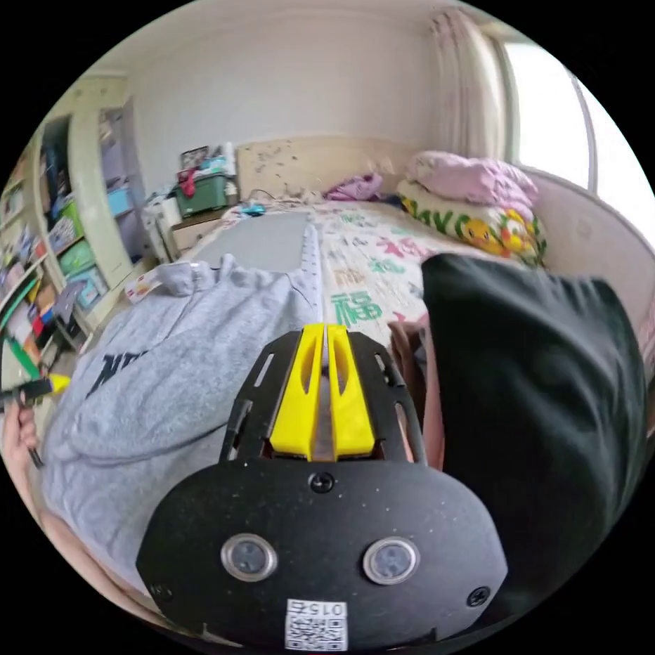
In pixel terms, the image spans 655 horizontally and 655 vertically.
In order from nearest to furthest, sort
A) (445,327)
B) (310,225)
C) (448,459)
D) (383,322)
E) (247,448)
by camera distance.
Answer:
(247,448) → (448,459) → (445,327) → (383,322) → (310,225)

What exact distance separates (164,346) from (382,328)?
21.84 inches

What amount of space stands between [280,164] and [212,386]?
2765 millimetres

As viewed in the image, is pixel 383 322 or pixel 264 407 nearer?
pixel 264 407

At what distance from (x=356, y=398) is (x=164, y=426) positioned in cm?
37.9

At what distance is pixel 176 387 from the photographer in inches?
12.44

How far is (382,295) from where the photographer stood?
596 millimetres

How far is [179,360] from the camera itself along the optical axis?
0.36 meters

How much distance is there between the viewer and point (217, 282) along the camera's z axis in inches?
24.59

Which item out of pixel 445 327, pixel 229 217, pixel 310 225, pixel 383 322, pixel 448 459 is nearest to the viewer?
pixel 448 459

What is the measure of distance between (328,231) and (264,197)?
136.3cm

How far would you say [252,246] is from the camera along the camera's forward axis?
0.94 meters

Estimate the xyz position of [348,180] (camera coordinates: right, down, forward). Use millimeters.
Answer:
(268, -1802, 2059)

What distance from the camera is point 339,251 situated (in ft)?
2.81

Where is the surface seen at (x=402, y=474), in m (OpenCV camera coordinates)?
(0.021, 0.041, 0.044)

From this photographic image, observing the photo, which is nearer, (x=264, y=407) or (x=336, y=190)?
(x=264, y=407)

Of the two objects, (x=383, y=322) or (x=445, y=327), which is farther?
(x=383, y=322)

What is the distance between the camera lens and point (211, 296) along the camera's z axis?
562 millimetres

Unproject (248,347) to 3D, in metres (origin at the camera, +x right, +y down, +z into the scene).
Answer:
(-0.171, 0.042, 0.406)

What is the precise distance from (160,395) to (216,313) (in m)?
0.28

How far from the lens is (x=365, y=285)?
639mm

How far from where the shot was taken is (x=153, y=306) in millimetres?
556

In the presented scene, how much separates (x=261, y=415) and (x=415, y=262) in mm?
882
